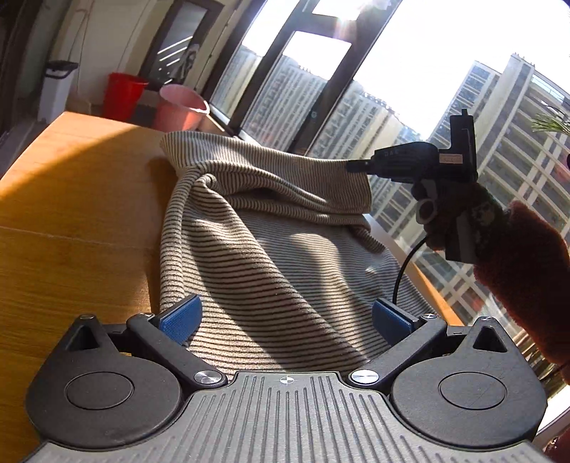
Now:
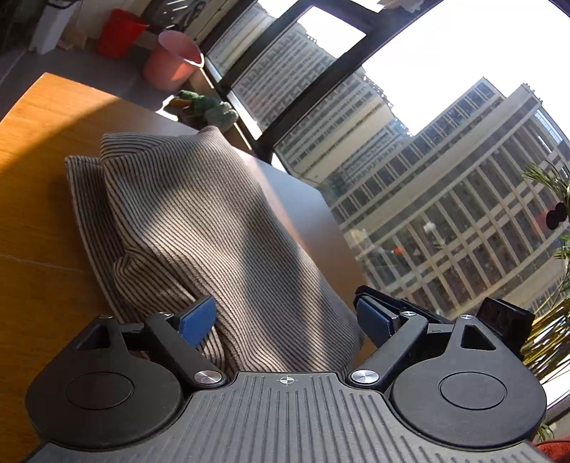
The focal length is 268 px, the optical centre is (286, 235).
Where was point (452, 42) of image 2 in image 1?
[437, 37]
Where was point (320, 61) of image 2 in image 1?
[319, 89]
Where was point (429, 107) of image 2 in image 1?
[433, 106]
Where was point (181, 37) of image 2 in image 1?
[182, 88]
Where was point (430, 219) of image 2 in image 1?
hidden
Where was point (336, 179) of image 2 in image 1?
hidden
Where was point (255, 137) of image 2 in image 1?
hidden
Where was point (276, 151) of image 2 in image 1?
hidden
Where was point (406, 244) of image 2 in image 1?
hidden
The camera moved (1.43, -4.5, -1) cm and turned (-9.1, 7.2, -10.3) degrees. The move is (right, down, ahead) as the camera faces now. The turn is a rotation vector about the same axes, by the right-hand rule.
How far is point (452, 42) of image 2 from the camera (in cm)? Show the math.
Same point in image 1: (437, 37)
Lens distortion: too large to triangulate
Depth ~ 85.6 cm
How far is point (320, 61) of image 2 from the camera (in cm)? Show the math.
Same point in image 1: (319, 89)
Lens distortion: too large to triangulate
Depth ~ 127.7 cm
